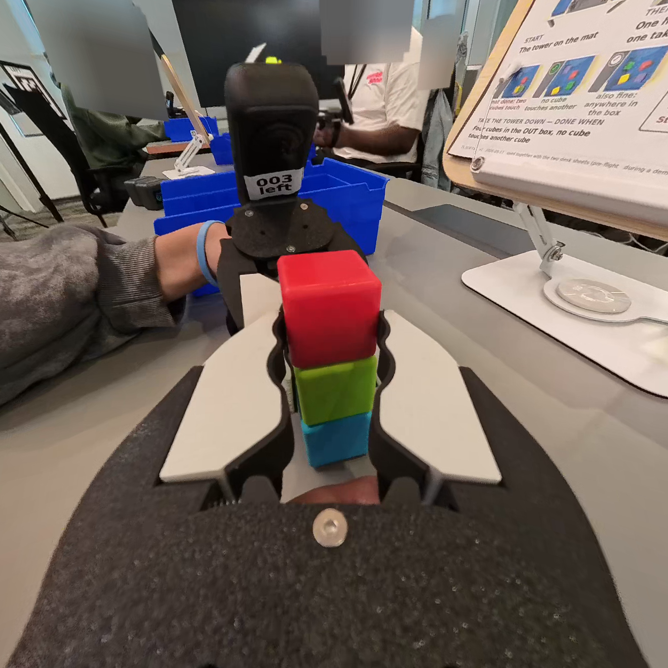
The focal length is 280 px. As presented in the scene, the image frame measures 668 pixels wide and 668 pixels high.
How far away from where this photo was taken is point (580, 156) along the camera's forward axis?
0.202 m

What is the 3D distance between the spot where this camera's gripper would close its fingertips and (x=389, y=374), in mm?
58

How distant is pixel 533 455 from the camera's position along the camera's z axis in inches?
2.58

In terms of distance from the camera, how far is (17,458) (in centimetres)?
20.2

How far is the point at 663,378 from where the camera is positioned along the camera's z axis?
21.9cm

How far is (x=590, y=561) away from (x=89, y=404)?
313 mm

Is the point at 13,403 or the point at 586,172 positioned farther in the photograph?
the point at 13,403

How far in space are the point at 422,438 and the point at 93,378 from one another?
0.310m

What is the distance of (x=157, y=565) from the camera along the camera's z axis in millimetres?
45

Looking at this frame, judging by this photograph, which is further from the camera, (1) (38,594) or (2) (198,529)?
(1) (38,594)

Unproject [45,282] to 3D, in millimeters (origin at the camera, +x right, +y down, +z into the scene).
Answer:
(-229, -41, 222)

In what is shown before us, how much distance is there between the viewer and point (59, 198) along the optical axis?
371.7cm

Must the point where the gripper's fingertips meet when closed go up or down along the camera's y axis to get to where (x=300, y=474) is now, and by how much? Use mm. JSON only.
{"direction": "down", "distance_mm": 101}

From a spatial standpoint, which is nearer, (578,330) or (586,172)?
(586,172)

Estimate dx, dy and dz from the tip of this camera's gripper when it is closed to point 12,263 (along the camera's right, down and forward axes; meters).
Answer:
(-0.265, -0.049, 0.088)

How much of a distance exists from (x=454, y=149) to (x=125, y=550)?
0.367 meters

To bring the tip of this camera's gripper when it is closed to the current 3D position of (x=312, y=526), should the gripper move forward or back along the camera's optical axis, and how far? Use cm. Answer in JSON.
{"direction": "back", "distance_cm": 9.4}

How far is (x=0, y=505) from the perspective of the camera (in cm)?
17.8

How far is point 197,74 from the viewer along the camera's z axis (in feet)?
9.553

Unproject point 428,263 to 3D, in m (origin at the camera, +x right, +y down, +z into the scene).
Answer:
(0.134, -0.100, 0.398)

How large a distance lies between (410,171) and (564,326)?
1.132 metres

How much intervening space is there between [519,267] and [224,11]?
159.18 inches

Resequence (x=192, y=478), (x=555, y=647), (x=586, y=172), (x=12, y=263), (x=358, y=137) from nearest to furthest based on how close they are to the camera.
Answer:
(x=555, y=647) → (x=192, y=478) → (x=586, y=172) → (x=12, y=263) → (x=358, y=137)

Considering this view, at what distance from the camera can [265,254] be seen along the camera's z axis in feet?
0.610

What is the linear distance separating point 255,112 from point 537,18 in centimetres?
29.0

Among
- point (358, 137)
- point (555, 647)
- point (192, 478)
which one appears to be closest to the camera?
point (555, 647)

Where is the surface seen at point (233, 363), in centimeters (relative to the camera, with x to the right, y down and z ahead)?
(-3.3, 1.0, 9.2)
